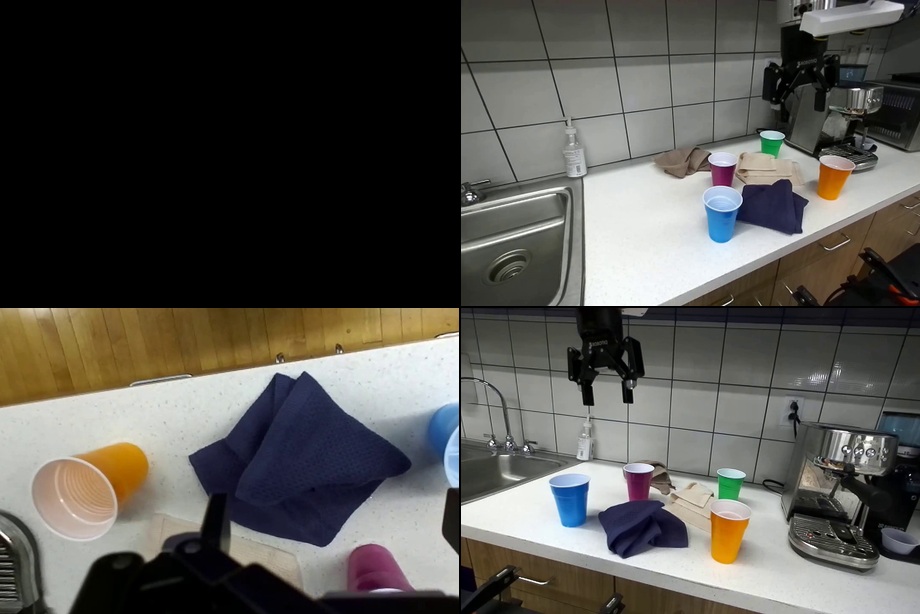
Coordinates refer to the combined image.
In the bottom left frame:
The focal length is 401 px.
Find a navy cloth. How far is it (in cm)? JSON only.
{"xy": [308, 461], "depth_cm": 41.8}
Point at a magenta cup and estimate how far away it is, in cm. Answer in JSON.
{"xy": [377, 569], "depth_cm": 44.2}
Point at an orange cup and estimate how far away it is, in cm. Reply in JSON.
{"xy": [89, 490], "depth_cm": 46.6}
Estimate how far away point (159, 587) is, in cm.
11.1
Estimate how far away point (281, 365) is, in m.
0.46
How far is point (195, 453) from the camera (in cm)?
48.7
